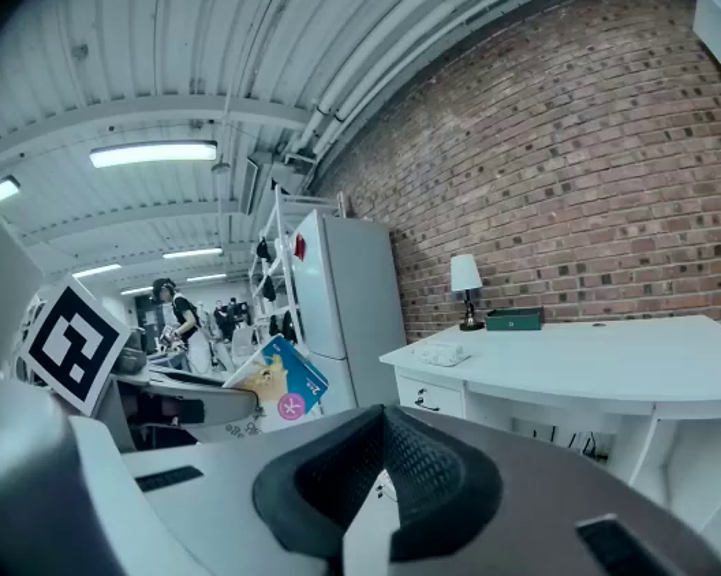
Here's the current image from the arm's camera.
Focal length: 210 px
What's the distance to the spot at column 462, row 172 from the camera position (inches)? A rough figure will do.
41 in
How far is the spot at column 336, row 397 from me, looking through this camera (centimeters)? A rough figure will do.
129 cm
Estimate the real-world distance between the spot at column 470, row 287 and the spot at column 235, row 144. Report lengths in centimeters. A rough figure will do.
293 cm
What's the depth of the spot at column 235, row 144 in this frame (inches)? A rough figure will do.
81 in
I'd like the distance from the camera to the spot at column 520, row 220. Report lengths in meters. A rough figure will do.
0.82 m
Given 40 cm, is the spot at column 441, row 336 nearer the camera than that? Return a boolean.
false
